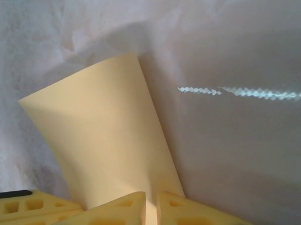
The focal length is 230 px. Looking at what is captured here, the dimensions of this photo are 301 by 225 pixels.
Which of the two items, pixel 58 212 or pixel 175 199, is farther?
pixel 58 212

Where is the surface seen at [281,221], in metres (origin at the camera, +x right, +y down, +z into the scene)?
(0.037, 0.031, 0.064)

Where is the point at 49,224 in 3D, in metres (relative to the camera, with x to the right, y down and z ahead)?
(-0.054, 0.060, 0.121)

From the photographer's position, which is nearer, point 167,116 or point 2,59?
point 167,116

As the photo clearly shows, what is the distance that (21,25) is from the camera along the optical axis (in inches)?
6.05

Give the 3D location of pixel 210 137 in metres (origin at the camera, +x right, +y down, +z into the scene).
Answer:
(0.019, 0.008, 0.075)

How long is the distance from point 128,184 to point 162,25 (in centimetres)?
6.7

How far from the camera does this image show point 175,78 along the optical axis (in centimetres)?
8.0

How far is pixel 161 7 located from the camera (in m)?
0.08

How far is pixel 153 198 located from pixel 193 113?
4.0cm

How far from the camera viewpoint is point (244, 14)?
0.206ft

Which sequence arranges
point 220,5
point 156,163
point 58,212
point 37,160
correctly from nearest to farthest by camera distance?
point 220,5 → point 156,163 → point 58,212 → point 37,160

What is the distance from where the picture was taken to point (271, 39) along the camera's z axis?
59mm

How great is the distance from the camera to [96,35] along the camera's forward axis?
0.342ft

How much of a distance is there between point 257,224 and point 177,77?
5.3 cm

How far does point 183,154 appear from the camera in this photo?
8.3cm

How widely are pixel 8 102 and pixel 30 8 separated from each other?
0.09m

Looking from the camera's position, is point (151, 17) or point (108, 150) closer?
point (151, 17)

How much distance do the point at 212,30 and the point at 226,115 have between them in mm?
26

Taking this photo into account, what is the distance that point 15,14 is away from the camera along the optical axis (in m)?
0.16

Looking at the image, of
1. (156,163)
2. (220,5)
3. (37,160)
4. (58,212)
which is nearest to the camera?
(220,5)

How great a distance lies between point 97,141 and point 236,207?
0.07m

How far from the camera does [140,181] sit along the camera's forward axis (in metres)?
0.10
